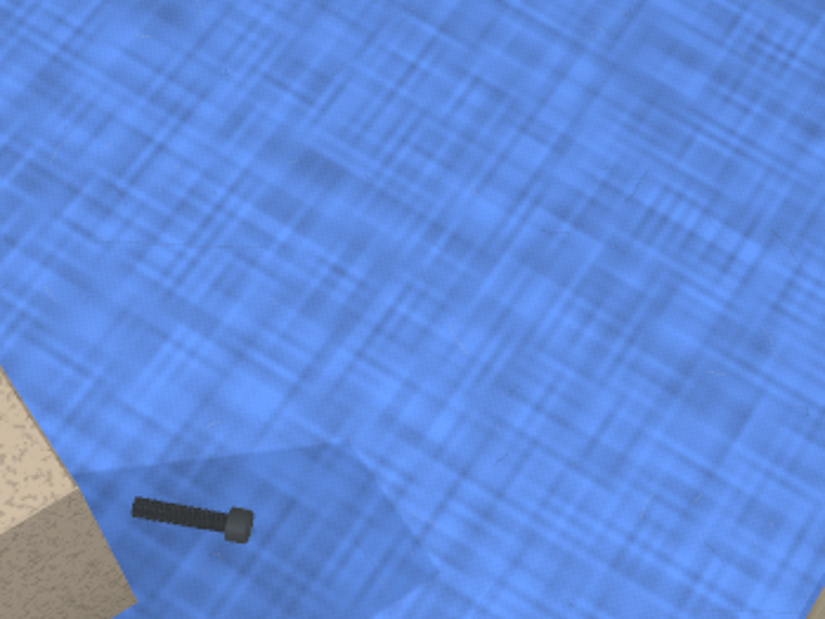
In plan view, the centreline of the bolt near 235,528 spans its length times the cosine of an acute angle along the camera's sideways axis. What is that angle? 11 degrees
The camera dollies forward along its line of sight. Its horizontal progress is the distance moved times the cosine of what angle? 66 degrees
